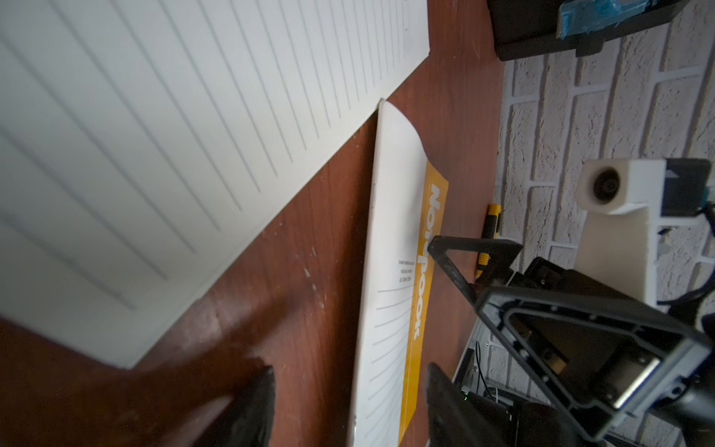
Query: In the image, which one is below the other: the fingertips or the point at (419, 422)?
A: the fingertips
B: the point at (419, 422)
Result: B
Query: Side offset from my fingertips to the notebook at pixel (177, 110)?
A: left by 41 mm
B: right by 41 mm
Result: A
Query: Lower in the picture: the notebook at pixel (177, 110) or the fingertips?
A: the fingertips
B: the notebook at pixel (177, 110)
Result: A
